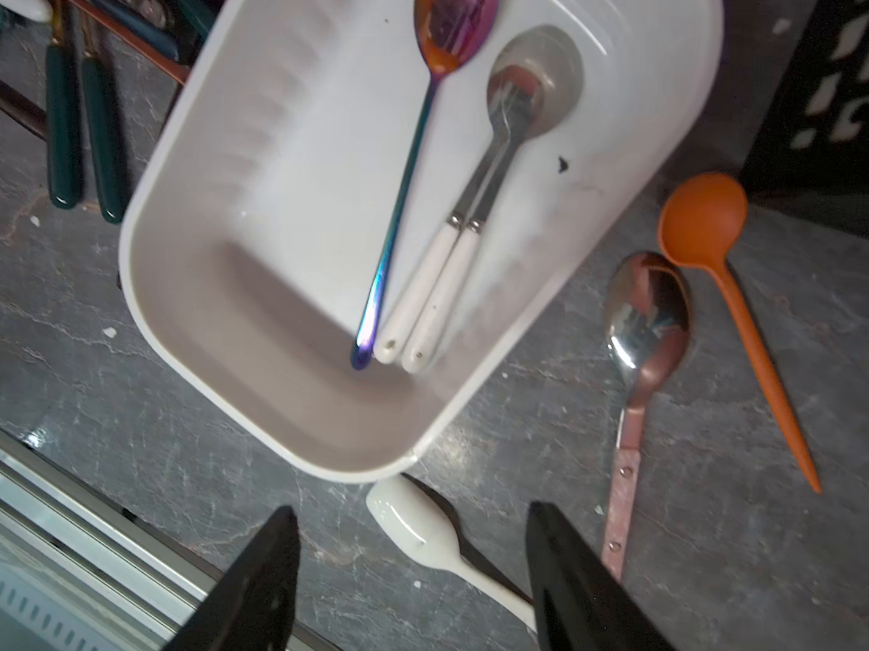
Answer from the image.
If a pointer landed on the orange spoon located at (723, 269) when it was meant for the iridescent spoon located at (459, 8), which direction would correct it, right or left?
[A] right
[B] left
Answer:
B
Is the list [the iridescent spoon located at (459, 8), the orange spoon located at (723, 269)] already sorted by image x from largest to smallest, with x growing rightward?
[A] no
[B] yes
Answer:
A
